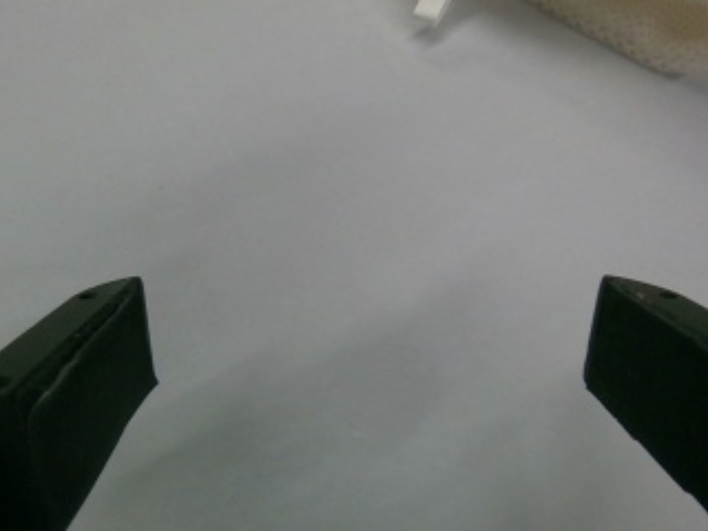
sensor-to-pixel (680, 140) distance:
18.8 cm.
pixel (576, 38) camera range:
21.3 cm.
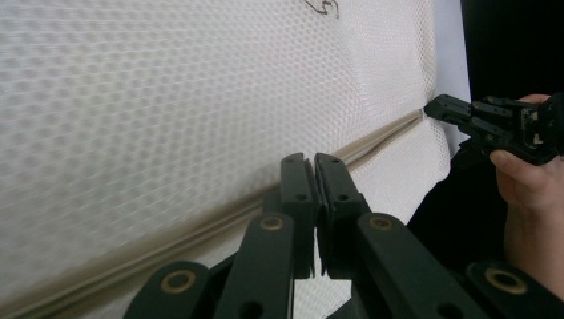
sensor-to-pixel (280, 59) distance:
15.2 cm.
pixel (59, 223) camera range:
7.4 cm.
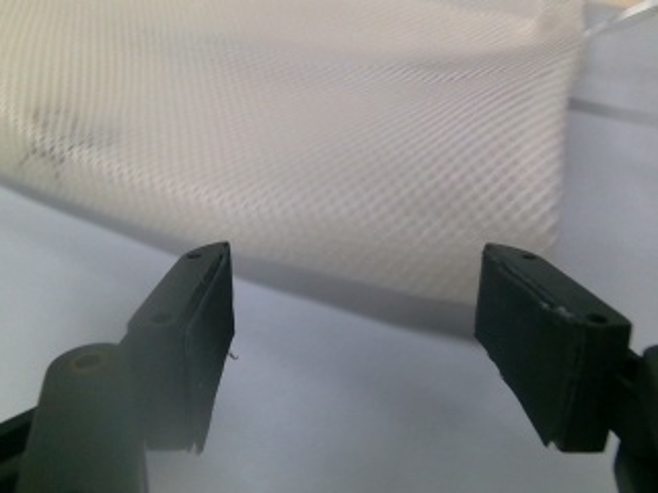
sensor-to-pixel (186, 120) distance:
19.8 cm.
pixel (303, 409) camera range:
13.8 cm.
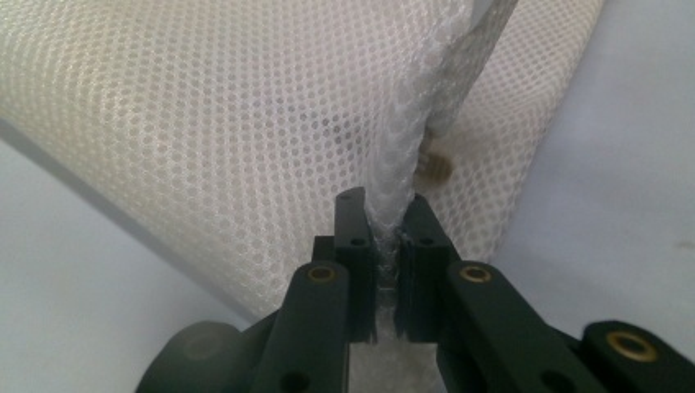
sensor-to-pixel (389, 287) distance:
8.8 cm.
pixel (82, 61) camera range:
16.3 cm.
